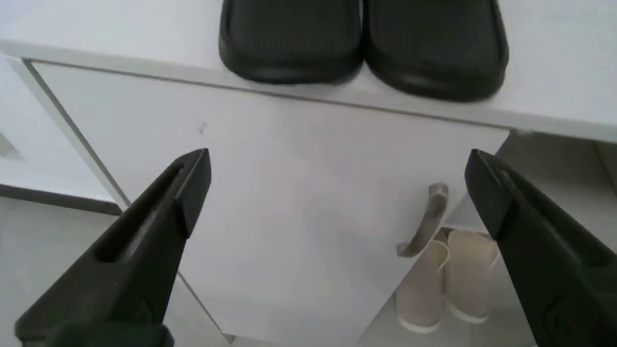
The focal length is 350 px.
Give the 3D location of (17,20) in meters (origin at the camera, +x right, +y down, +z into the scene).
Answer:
(-0.179, -0.094, 0.218)

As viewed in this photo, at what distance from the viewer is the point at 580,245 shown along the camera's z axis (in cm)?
7.7

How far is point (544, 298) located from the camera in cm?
8.1

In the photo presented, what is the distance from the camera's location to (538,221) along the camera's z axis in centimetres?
8.4

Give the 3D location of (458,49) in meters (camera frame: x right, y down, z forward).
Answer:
(0.081, -0.068, 0.186)

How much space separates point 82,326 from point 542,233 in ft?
0.321

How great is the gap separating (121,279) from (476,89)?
18.3cm

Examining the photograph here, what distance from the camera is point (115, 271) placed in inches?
2.79

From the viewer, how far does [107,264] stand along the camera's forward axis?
0.073 m

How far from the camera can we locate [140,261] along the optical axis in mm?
75

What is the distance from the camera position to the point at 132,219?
3.38 inches

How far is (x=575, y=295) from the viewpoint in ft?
0.230
